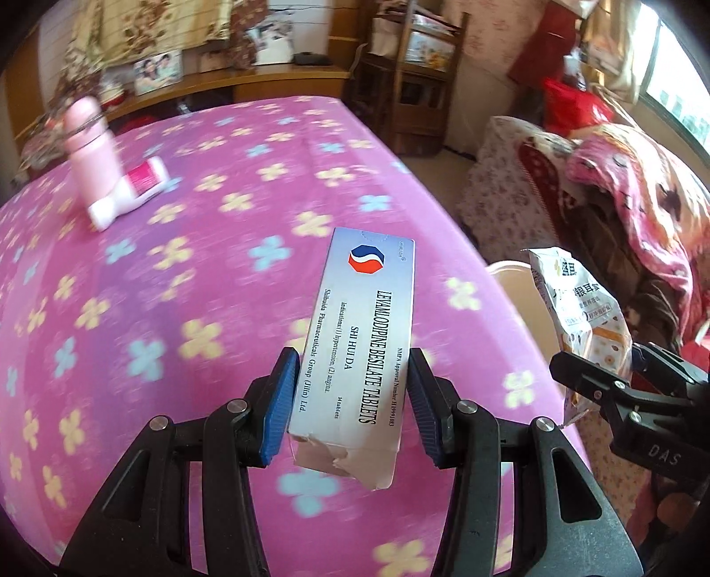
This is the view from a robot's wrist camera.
> Tell me the distance from the viewpoint to the white bottle @ <129, 195>. [millimeters] No need to be exact. Use a full sentence.
The depth of the white bottle @ <129, 195> is 234 millimeters.
> For this image, is the camera closer to the silver tablet box @ <364, 337> or not, when compared with the table @ <187, 311>? (Y/N)
Y
> If you measured straight from the surface at <230, 263> to the table @ <187, 311> with a ruler, what would you get in millimeters? No need to be exact. Use a full sentence.
distance from the surface at <230, 263> to the table @ <187, 311> is roughly 61 millimeters
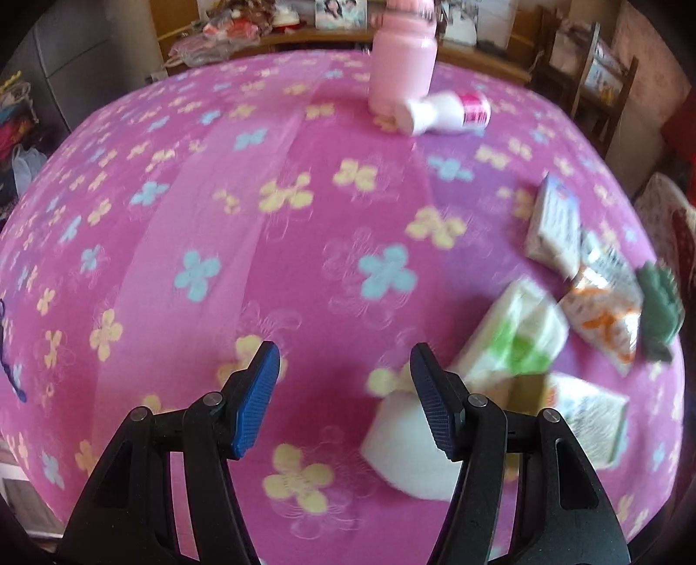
> Tell me the distance from the viewpoint to the surface at <142, 222>. [millimeters] No need to be exact. Use a full sentence.
The depth of the surface at <142, 222> is 189 millimeters.
> For this image, is the camera closer to the tissue packet @ <513, 339> or not, when compared with the surface at <186, 297>? (Y/N)
Y
> If you measured straight from the tissue packet @ <513, 339> to the surface at <142, 222> with a ruler, what would you get in millimeters? No need to be exact. Use a full sentence.
distance from the tissue packet @ <513, 339> to the surface at <142, 222> is roughly 301 millimeters
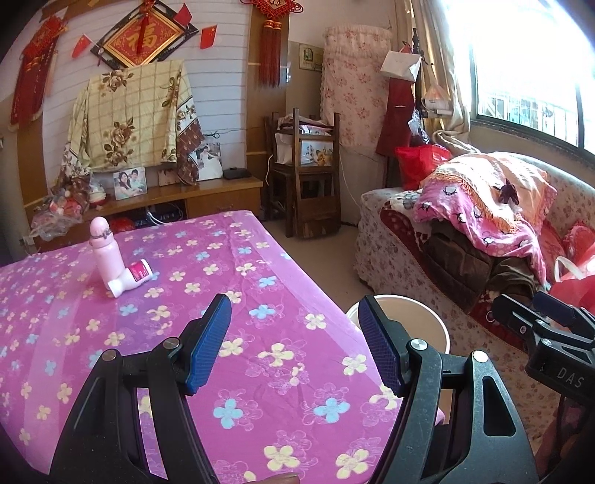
> Tell me the distance from the viewpoint to the floral table @ <260, 298>. [millimeters] No need to be exact. Use a full sentence.
The depth of the floral table @ <260, 298> is 433 millimeters.
> For this image, is the camera closer to the surface at <343, 50> or not, when compared with the surface at <311, 86>? (Y/N)
Y
> If you measured straight from the surface at <343, 50> to the floral table @ <260, 298> with a ruler, what would you get in millimeters? No need to be exact. Use a full sentence.
distance from the surface at <343, 50> to the floral table @ <260, 298> is roughly 1893 millimeters
